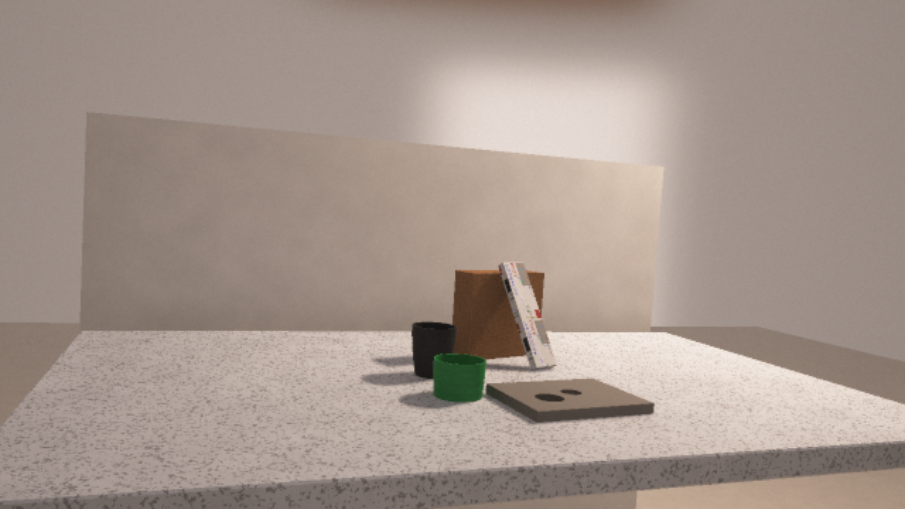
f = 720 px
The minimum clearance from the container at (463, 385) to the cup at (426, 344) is 0.042 metres.
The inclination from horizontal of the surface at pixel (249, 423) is 0°.
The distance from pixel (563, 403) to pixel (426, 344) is 0.197 metres.
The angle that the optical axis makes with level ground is 4°.
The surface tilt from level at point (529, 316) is 59°.
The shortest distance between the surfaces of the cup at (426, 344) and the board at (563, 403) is 0.076 metres.
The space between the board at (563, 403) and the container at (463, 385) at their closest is 0.009 metres.
